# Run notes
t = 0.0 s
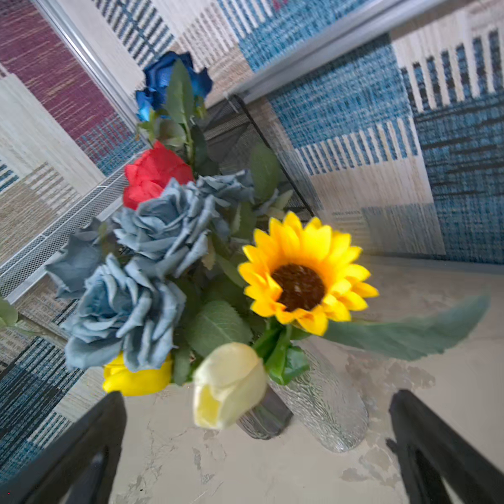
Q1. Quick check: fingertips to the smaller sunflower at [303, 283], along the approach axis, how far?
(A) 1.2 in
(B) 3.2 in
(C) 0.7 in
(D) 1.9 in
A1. (B) 3.2 in

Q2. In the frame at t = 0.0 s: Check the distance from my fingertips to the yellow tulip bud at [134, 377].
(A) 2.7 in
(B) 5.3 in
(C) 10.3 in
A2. (B) 5.3 in

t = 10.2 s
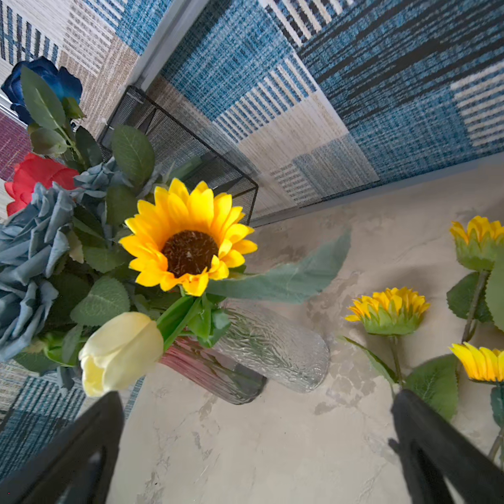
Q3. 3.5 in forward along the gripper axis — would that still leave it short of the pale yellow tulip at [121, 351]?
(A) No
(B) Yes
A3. (A) No

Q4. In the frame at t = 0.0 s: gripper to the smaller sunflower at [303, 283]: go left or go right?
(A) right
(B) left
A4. (A) right

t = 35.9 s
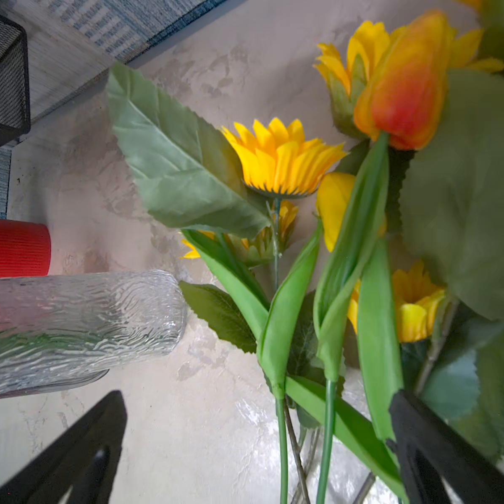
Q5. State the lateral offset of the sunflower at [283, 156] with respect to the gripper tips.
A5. right: 0.4 in

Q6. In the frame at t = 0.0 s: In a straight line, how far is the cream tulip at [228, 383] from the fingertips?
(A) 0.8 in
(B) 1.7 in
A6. (B) 1.7 in

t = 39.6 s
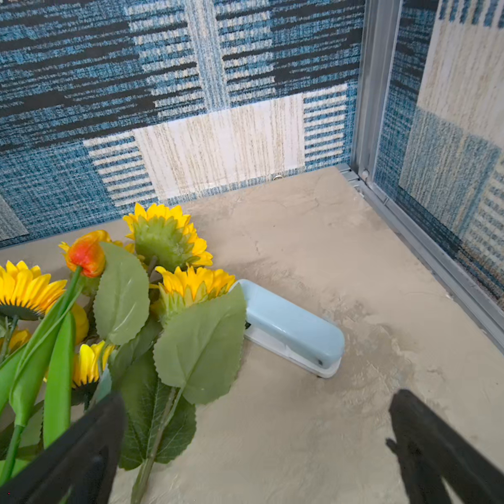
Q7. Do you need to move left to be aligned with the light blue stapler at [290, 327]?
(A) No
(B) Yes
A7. (A) No

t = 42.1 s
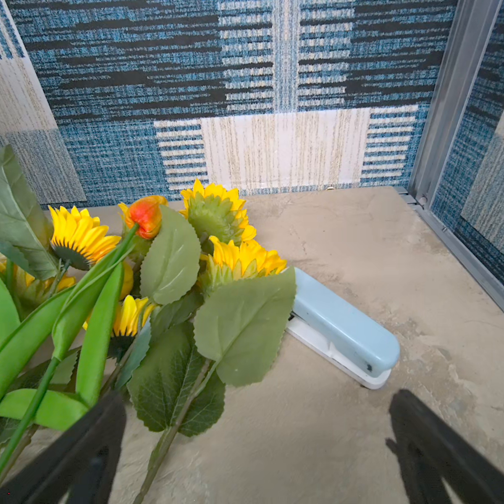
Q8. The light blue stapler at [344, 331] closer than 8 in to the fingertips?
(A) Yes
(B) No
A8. (A) Yes

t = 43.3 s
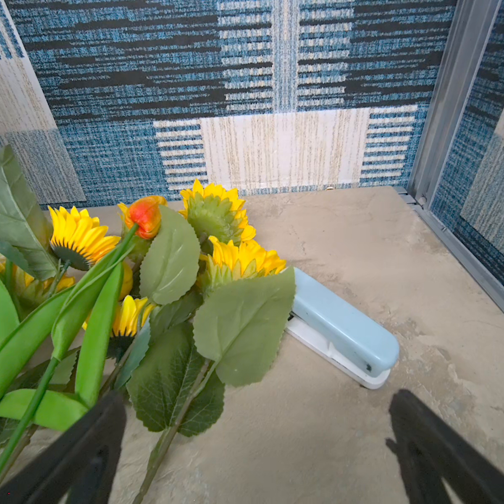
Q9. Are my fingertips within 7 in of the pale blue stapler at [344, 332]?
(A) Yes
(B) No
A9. (A) Yes

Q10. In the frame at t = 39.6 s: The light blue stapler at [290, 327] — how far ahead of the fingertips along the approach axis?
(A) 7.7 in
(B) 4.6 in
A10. (B) 4.6 in

